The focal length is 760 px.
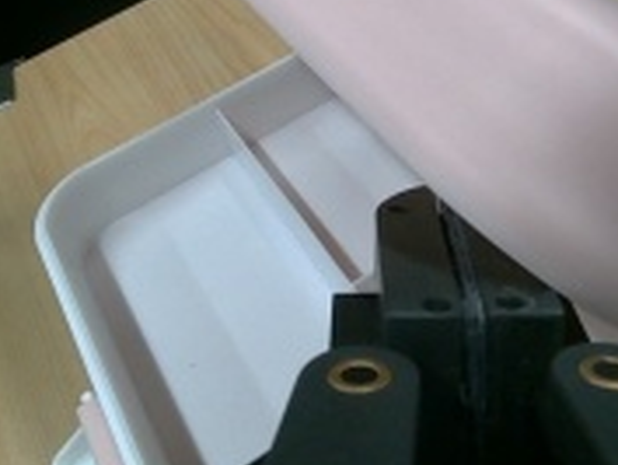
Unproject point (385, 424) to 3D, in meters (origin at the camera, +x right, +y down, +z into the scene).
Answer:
(0.007, 0.016, 0.065)

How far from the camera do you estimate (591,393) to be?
2.66 inches

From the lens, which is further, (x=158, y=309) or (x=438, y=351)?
(x=158, y=309)

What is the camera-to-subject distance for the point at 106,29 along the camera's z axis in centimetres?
58.1

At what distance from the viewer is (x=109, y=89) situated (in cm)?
53.6

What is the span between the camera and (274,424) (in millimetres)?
234

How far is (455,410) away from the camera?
0.081 m

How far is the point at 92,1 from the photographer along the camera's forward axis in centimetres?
120.0

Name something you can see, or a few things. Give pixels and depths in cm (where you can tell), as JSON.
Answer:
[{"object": "lid", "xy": [480, 36]}, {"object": "open box", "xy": [165, 249], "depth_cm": 28.8}]

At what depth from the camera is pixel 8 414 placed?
0.390 meters

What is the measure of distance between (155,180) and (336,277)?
0.097 metres

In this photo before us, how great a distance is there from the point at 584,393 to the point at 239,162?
24.4 centimetres

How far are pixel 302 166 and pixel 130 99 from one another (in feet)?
0.866

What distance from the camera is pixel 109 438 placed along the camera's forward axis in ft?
0.715

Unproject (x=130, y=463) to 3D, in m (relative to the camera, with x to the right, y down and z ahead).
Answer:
(-0.046, 0.061, 0.208)

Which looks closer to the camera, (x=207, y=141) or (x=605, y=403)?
(x=605, y=403)

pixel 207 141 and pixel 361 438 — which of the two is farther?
pixel 207 141
